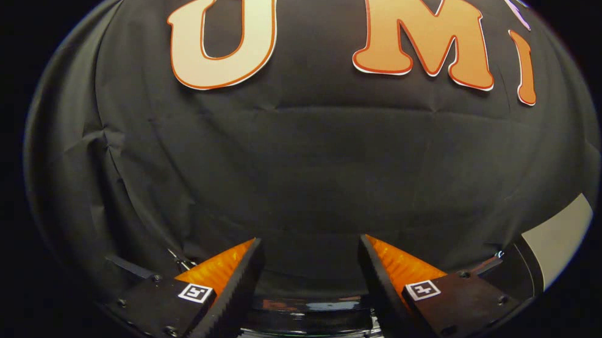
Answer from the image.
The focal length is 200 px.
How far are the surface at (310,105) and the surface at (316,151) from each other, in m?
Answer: 0.109 metres
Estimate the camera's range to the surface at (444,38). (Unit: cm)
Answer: 20.9 centimetres
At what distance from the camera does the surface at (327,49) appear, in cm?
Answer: 28.7 centimetres
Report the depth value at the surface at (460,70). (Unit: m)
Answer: 0.242 metres
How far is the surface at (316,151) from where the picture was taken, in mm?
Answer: 402 millimetres
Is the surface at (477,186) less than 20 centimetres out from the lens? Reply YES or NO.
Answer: NO
